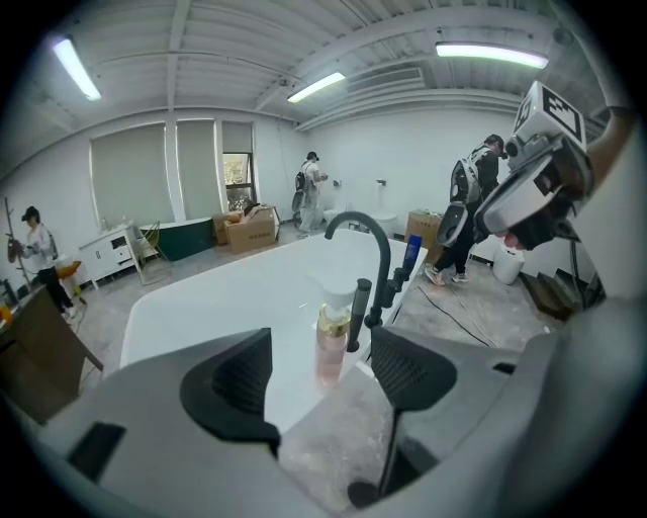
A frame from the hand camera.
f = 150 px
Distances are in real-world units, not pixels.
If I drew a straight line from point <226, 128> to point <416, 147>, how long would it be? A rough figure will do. 13 feet
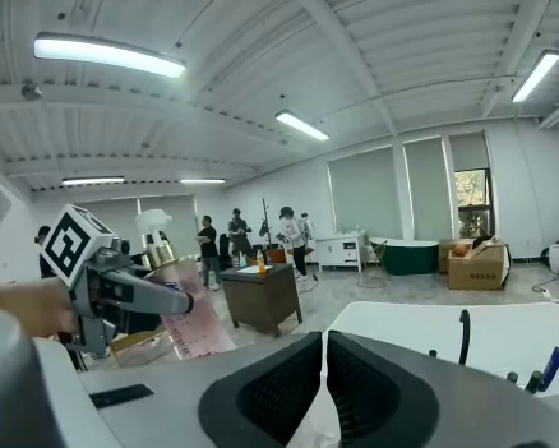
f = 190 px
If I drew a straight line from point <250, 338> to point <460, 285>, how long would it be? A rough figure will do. 10 feet
